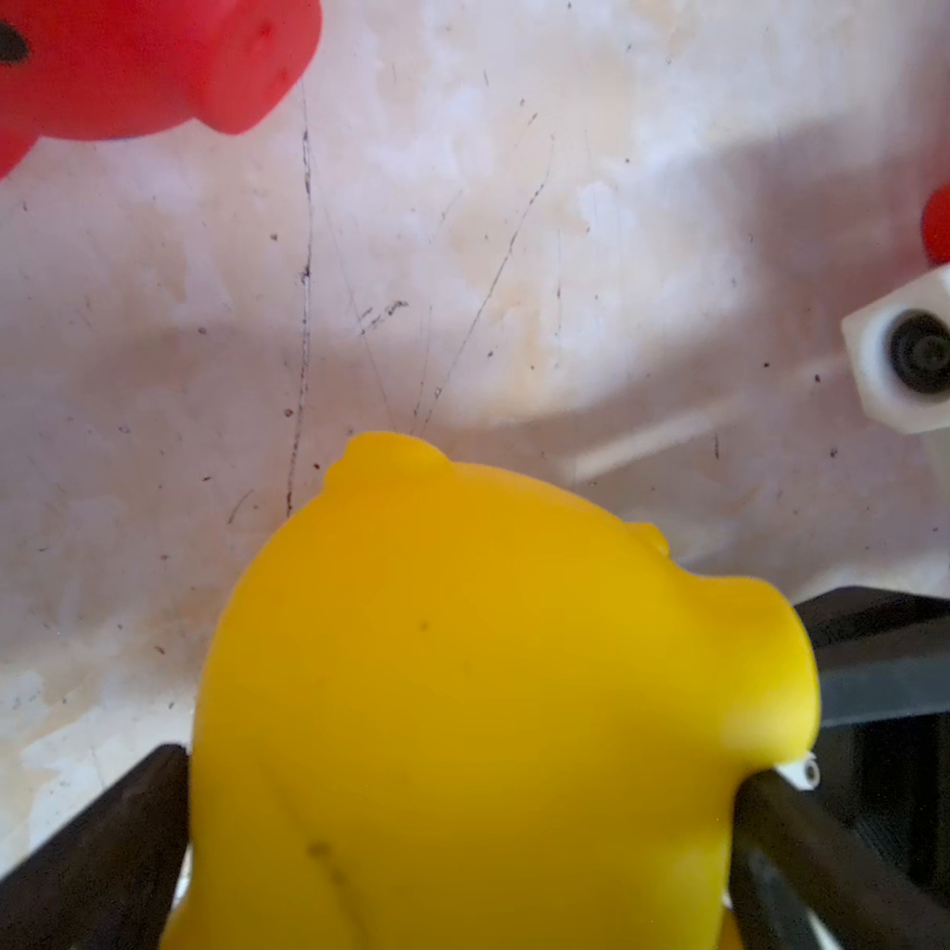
Input: Relative to the gripper, is the red piggy bank @ (3,74) on the left?
Output: Yes.
Input: How much up-down offset separates the red piggy bank @ (3,74) from the TCP's approach line in the tool frame, in millimetres? Say it as you would aloud.
Output: Up one hundred one millimetres.
Input: Guess how far the red piggy bank @ (3,74) is from the lens. In millimetres, please. Say it as you would aloud.
Output: Seventy-six millimetres.
